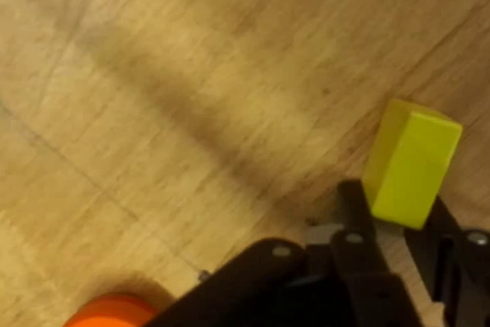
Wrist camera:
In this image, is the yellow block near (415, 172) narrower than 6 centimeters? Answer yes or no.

Yes

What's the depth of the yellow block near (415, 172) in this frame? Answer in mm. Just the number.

146

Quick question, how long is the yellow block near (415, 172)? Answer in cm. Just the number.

3.6

